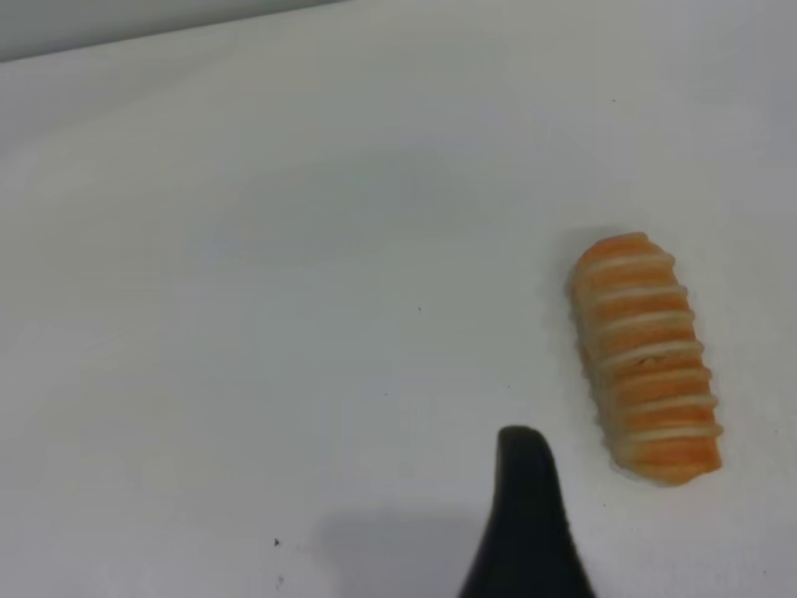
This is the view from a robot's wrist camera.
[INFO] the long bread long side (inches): 5.8
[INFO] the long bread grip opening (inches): 2.6
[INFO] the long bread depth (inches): 16.8
